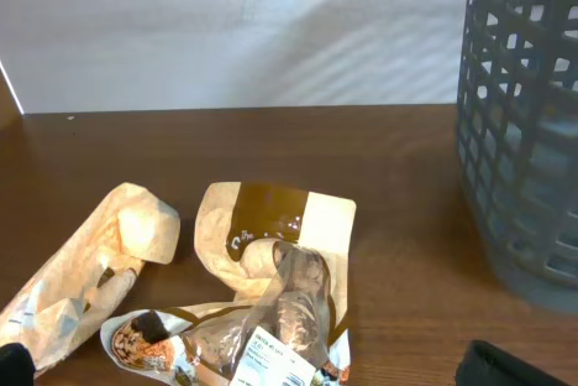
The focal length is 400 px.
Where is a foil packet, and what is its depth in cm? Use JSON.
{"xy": [59, 317], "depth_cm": 24.2}
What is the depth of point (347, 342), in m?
0.265
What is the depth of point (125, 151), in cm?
54.0
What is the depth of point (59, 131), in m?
0.615
